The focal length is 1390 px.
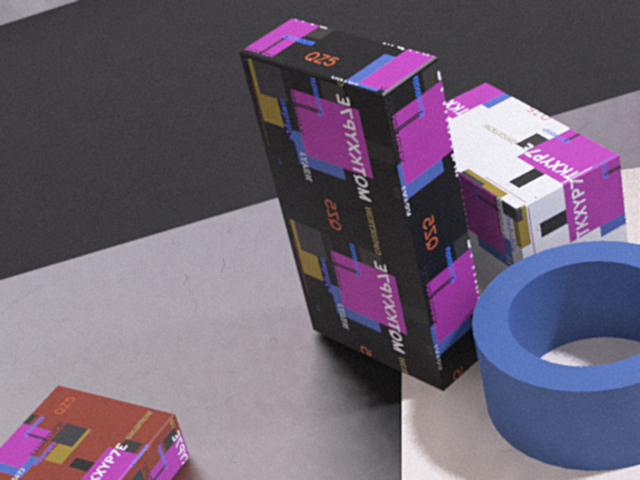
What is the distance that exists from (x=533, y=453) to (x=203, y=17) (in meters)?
2.468

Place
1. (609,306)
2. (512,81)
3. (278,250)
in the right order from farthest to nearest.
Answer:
(512,81)
(278,250)
(609,306)

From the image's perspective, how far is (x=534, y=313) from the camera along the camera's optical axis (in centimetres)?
67.7

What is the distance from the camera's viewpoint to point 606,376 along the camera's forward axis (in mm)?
602

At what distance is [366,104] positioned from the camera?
0.603 meters

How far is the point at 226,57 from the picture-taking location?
282.9 cm

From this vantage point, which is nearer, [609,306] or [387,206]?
[387,206]

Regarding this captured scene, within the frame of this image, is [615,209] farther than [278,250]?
No

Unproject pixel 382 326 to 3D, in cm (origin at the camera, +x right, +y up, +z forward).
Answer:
(3.1, -4.3, 69.4)

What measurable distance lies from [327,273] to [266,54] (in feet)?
0.403

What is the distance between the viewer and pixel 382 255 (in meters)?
0.659

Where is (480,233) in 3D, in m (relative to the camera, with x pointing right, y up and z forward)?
(0.083, 0.003, 0.718)

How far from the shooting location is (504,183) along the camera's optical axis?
0.692 m

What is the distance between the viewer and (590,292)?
0.680m

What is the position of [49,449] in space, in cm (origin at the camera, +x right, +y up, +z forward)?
(-13.0, -10.1, 66.9)

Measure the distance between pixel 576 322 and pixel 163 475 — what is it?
21.6 centimetres

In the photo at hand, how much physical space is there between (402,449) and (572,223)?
0.469 ft

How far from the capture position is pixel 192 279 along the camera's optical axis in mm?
813

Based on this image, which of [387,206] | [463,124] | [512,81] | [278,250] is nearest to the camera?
[387,206]

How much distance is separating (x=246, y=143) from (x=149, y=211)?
9.39 inches

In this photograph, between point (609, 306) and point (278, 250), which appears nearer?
point (609, 306)

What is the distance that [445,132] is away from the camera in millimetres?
628
